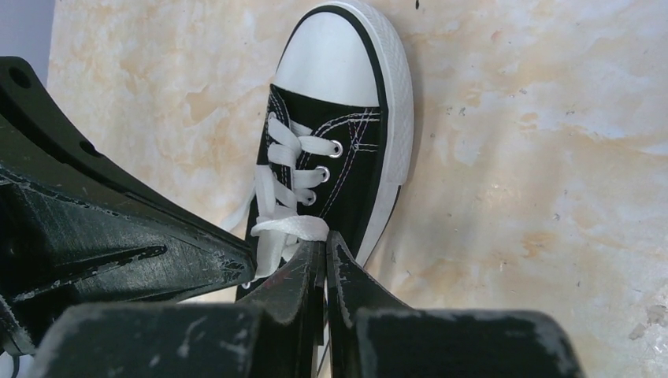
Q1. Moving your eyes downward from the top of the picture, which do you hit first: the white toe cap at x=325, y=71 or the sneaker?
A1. the white toe cap

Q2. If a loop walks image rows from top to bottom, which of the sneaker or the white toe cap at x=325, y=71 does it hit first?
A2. the white toe cap

